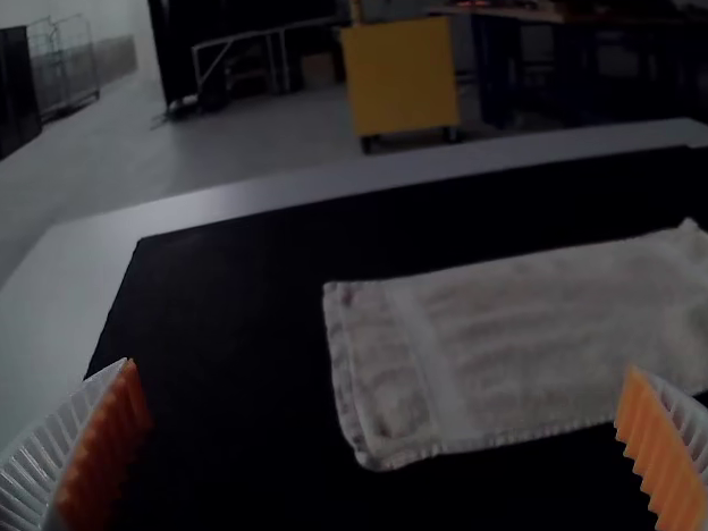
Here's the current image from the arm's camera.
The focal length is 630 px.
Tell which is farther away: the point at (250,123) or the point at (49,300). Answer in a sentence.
Of the point at (250,123) and the point at (49,300), the more distant from the viewpoint is the point at (250,123).

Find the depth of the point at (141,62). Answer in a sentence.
The estimated depth of the point at (141,62) from the camera is 7.64 m.

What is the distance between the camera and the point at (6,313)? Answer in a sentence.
The point at (6,313) appears at a camera distance of 0.73 m.

